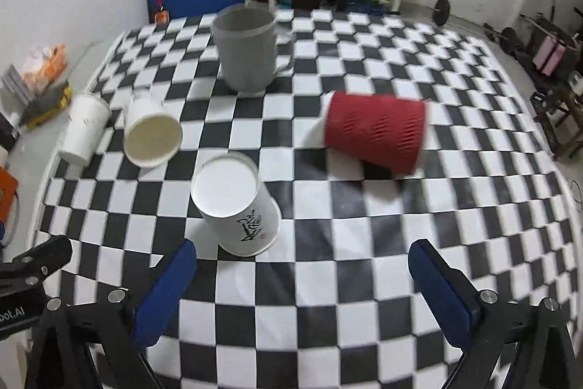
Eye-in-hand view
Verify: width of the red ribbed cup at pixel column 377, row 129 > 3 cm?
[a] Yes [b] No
a
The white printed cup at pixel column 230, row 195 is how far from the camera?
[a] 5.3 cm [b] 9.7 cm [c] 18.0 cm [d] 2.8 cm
c
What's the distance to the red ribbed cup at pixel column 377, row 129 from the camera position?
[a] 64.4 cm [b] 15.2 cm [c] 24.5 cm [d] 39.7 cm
c
